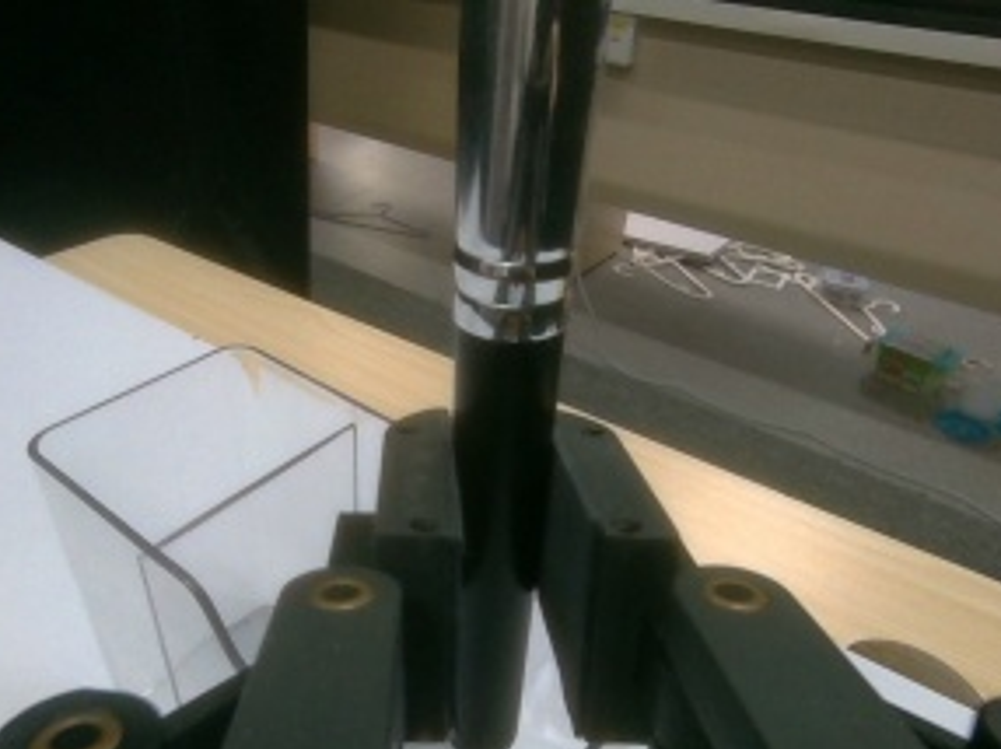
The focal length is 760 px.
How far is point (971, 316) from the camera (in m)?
1.86
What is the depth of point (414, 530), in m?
0.07
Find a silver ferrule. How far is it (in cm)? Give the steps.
Position in the image: (530, 40)
Edges: (455, 163), (580, 173)
Size in pixels = √((580 - 455)² + (173 - 163)²) = 125 px
Physical size ≈ 1.0 cm
Depth = focal length · physical size / size in pixels = 760 · 1.0 / 125 = 6.1 cm
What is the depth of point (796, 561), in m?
0.31
